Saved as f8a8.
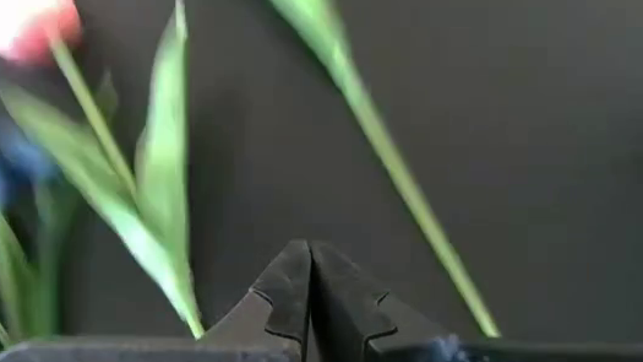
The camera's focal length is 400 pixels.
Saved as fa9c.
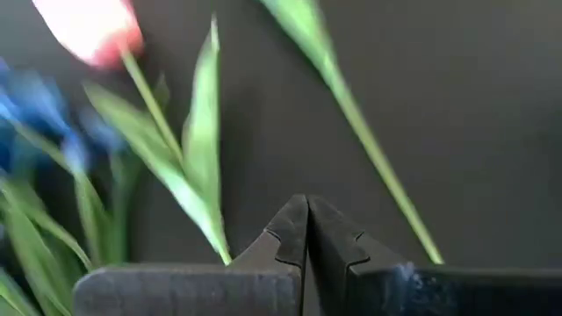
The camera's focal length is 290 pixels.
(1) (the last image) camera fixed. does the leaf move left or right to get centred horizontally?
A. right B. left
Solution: A
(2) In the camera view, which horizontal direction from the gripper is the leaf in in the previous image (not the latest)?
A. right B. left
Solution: B
